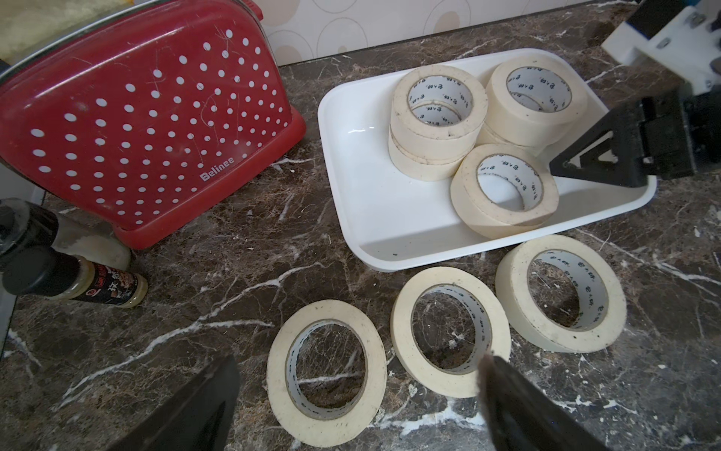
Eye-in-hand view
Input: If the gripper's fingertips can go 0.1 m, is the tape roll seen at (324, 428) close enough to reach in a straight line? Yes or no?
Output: No
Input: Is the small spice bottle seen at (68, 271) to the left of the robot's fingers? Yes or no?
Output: Yes
